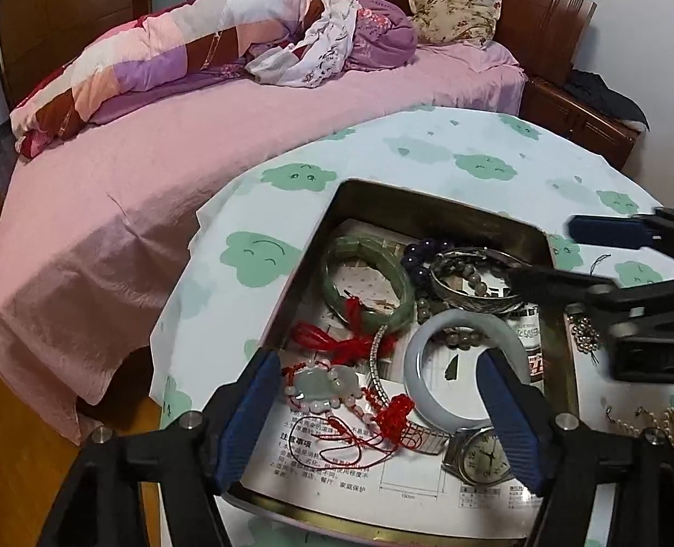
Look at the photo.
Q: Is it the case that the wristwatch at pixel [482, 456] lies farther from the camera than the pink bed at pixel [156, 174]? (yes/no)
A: no
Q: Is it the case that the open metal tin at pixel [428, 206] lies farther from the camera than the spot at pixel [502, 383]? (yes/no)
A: yes
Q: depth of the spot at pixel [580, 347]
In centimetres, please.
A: 18.6 cm.
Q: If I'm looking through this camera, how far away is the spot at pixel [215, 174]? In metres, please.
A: Approximately 0.582 m.
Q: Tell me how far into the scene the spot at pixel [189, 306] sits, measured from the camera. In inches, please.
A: 8.0 in.
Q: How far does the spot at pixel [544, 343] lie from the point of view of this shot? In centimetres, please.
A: Approximately 17.1 cm.
